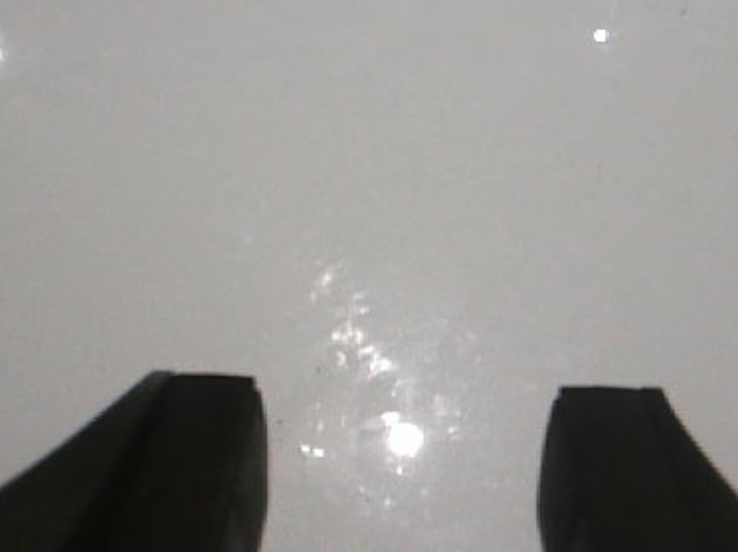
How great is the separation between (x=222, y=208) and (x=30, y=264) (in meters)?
0.10

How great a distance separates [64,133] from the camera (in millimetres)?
542

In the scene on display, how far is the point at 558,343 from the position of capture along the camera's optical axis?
0.43 m

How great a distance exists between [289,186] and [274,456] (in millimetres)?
156

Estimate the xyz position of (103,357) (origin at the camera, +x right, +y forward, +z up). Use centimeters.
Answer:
(-11.8, 44.3, -3.6)

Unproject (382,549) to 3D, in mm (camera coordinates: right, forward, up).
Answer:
(6, 377, -104)

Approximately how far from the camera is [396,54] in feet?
1.87

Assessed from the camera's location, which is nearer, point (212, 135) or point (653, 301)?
point (653, 301)

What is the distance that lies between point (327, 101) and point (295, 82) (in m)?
0.03

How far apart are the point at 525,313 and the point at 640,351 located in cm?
5.3

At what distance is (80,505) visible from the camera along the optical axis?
8.8cm

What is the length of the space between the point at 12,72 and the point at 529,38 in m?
0.31

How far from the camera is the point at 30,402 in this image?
0.43 m

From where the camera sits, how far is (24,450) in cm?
41.6

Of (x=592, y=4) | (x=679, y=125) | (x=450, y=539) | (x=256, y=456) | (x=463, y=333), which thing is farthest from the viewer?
(x=592, y=4)

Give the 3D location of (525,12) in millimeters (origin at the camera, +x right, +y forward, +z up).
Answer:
(96, 586, 162)

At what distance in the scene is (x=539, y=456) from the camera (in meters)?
0.40

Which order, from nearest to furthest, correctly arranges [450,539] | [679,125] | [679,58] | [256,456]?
1. [256,456]
2. [450,539]
3. [679,125]
4. [679,58]

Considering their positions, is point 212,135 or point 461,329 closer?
point 461,329

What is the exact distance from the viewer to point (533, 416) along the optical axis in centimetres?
40.7

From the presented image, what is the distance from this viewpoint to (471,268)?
461 mm

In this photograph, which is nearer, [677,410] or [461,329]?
[677,410]
